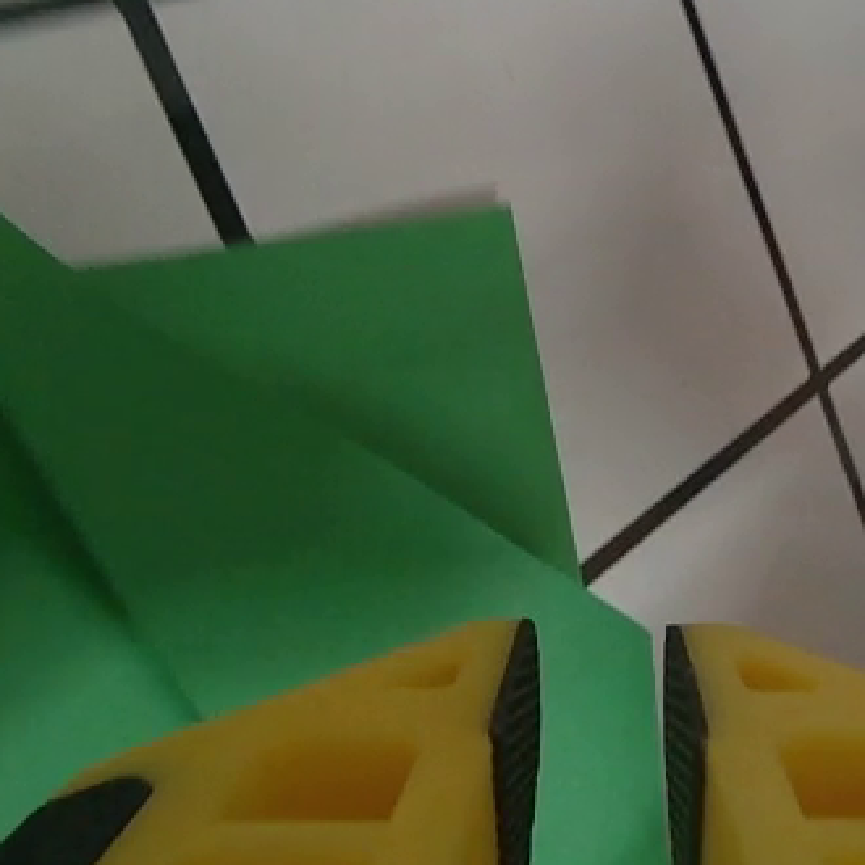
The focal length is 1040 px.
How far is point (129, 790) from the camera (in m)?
0.06
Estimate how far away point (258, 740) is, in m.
0.07
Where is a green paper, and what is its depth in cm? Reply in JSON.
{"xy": [268, 549], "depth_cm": 12.8}
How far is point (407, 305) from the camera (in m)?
0.15
